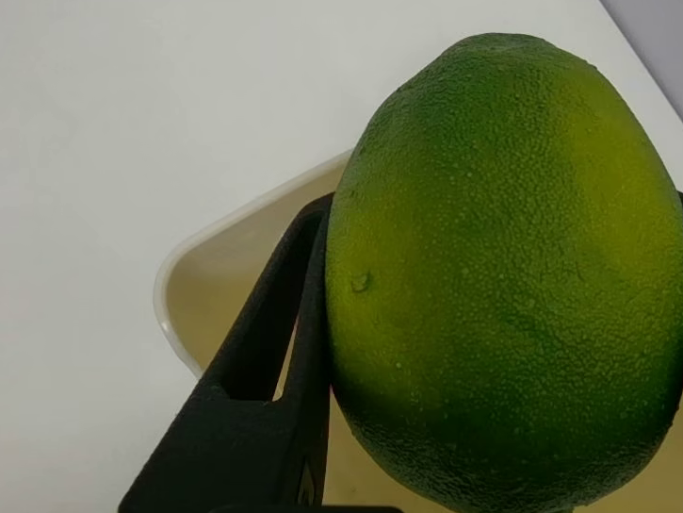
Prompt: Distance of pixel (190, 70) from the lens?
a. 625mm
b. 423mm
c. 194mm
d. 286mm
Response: d. 286mm

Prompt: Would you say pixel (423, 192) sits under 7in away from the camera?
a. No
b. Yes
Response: b. Yes

